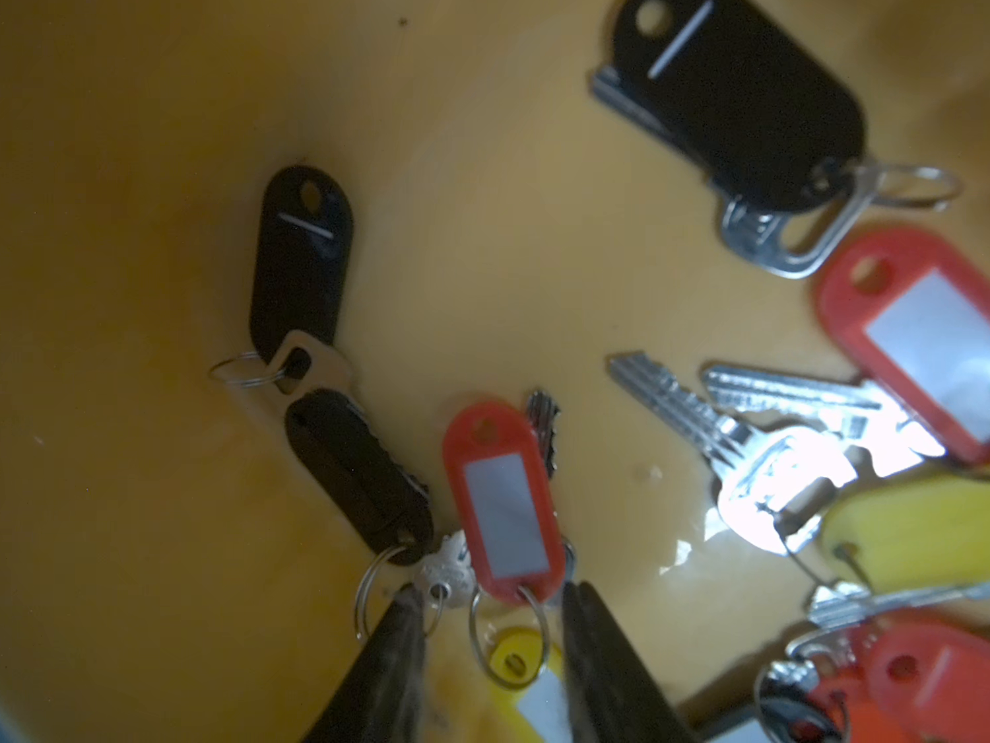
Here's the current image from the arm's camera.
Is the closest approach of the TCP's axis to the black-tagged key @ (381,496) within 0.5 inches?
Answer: no
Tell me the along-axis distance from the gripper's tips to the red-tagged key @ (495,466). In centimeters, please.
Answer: That'd be 1.7 centimeters.
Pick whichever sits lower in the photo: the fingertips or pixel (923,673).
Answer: In the photo, pixel (923,673) appears lower than the fingertips.
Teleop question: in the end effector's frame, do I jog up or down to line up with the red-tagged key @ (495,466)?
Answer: Move up.
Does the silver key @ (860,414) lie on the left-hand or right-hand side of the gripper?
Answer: Right, I think.
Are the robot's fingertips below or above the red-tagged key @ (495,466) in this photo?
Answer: The robot's fingertips appear below the red-tagged key @ (495,466) in the photo.
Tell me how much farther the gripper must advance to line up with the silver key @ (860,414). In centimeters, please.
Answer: Still 1.1 centimeters.
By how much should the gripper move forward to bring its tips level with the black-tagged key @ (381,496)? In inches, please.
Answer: Estimated 0.7 inches.
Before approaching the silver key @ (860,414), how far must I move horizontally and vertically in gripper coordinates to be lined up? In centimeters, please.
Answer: Shift 7.3 centimeters right and 3.8 centimeters up.
